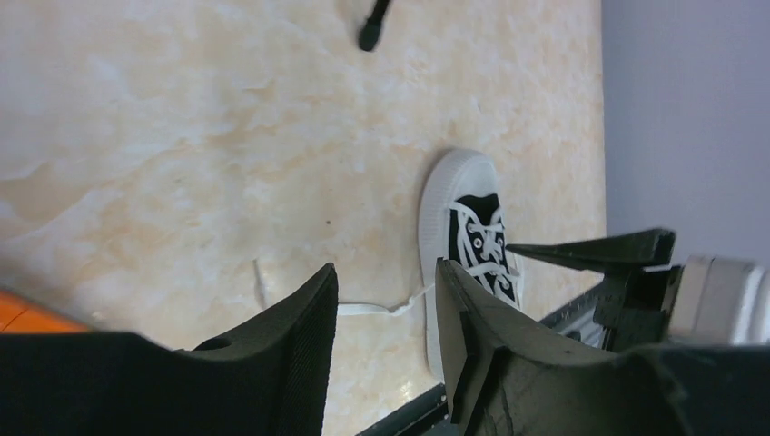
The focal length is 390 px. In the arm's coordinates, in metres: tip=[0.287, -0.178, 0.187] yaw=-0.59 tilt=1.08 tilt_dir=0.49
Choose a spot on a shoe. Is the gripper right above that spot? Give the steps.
Shoe: at (460, 227)
Spot straight below the gripper: (231, 247)
Error right in the picture ≈ 0.201 m
Error up in the picture ≈ 0.016 m
Picture right, in the arm's axes = (cos(yaw), sin(yaw)) = (cos(-0.59), sin(-0.59)) = (0.831, -0.556)
Picture up, in the arm's axes = (-sin(yaw), cos(yaw)) = (0.556, 0.831)
Move = error right × picture right + error up × picture up = 0.201 × (0.831, -0.556) + 0.016 × (0.556, 0.831) = (0.176, -0.098) m
Goal = tip + move = (0.287, -0.178) + (0.176, -0.098) = (0.463, -0.276) m
Length of the move = √(0.176² + (-0.098)²) = 0.201 m
Lined up (within 0.02 m)? 0.201 ≥ 0.02, so no
